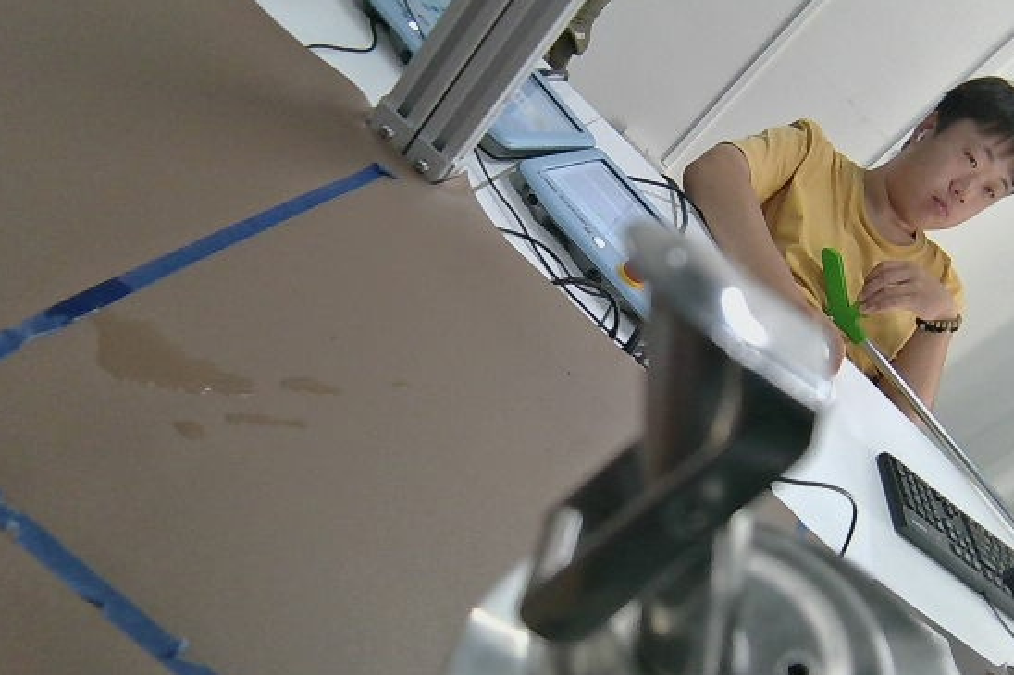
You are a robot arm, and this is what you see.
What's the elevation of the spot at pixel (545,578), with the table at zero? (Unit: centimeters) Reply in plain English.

Its height is 19.0 centimetres.

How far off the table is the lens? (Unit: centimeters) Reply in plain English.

The camera is at 29.7 centimetres.

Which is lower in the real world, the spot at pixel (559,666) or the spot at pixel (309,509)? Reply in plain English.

The spot at pixel (309,509) is lower.

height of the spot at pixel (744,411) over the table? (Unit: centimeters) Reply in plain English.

It's 24.1 centimetres up.

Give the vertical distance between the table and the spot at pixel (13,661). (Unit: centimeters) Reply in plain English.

Its height is 0.0 centimetres.

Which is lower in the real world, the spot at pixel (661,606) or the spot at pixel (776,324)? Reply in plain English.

It's the spot at pixel (661,606).

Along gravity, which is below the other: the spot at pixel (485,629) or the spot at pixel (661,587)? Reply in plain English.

The spot at pixel (485,629) is lower.

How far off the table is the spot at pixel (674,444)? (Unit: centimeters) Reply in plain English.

It's 22.6 centimetres up.

